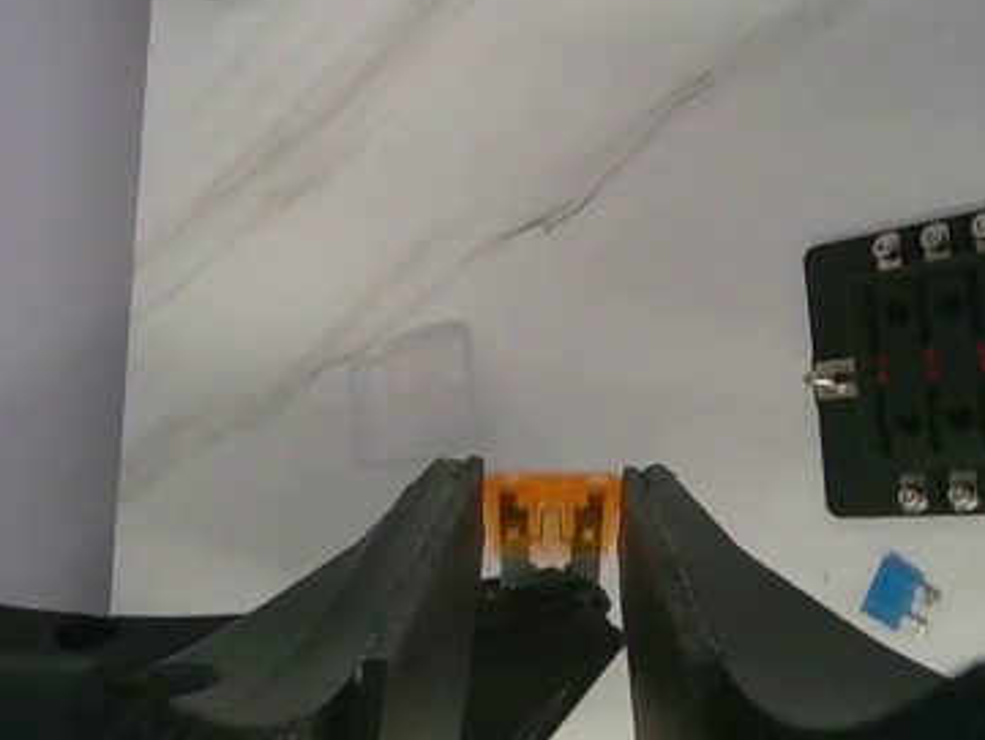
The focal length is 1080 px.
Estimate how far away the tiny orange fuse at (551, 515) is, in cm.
16.3
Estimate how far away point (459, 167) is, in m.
0.467
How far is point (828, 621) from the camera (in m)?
0.090
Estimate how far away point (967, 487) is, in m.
0.298
